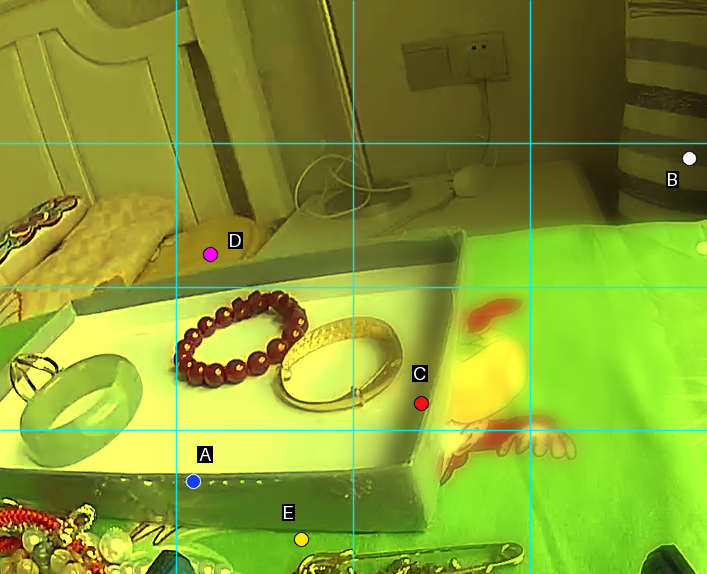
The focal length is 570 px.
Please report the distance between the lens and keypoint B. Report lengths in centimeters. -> About 58.8cm
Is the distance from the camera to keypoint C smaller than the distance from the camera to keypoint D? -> Yes
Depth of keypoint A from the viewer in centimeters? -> About 18.2cm
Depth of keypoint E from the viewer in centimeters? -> About 18.3cm
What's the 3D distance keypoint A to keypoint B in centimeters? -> About 64.7cm
